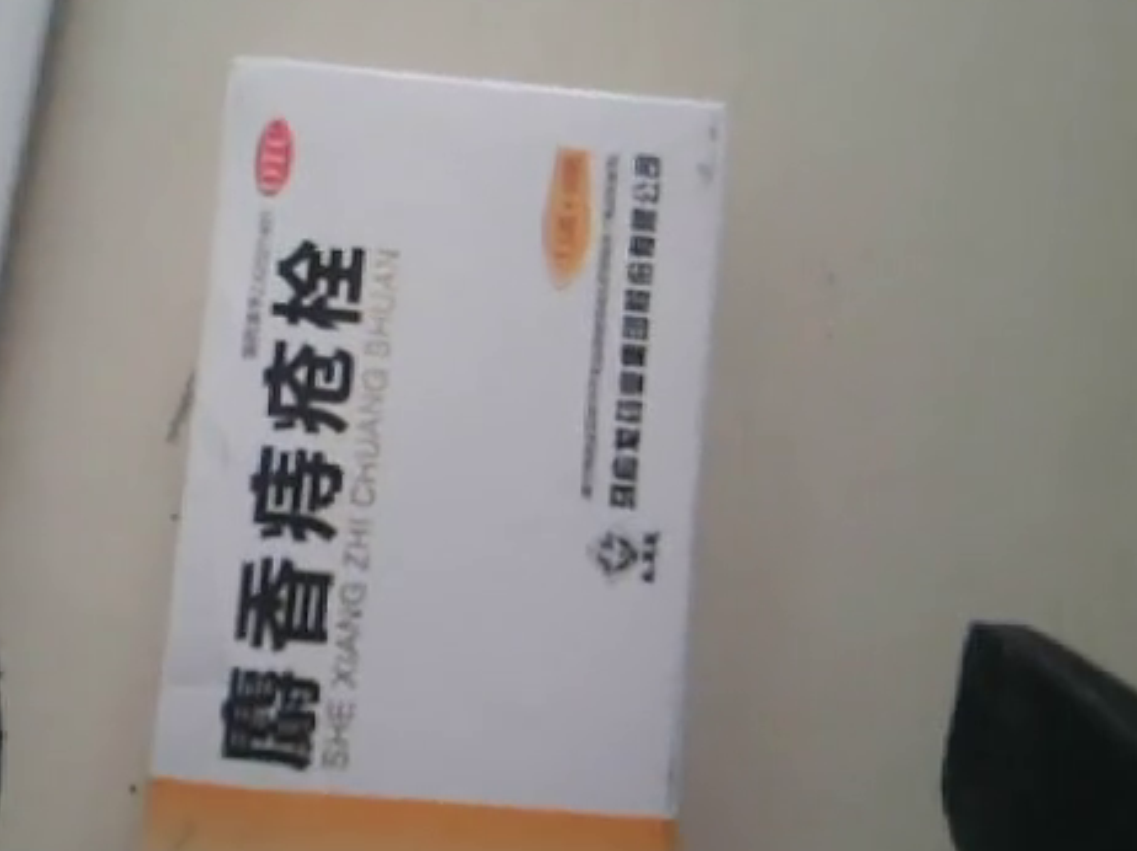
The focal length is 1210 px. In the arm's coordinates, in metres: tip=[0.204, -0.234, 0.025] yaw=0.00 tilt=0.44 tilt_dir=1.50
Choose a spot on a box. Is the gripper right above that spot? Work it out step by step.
Box: pixel (461, 485)
Where the gripper would land: (494, 703)
Error right in the image ≈ -0.004 m
Error up in the image ≈ 0.022 m
Image right, in the arm's axes = (cos(yaw), sin(yaw)) = (cos(0.00), sin(0.00)) = (1.000, 0.000)
Image up, in the arm's axes = (-sin(yaw), cos(yaw)) = (0.000, 1.000)
Move = error right · image right + error up · image up = -0.004 · (1.000, 0.000) + 0.022 · (0.000, 1.000) = (-0.004, 0.022) m
New position = tip + move = (0.204, -0.234) + (-0.004, 0.022) = (0.200, -0.212) m
Distance to move = √((-0.004)² + 0.022²) = 0.022 m
Lined up (within 0.02 m)? 0.022 ≥ 0.02, so no
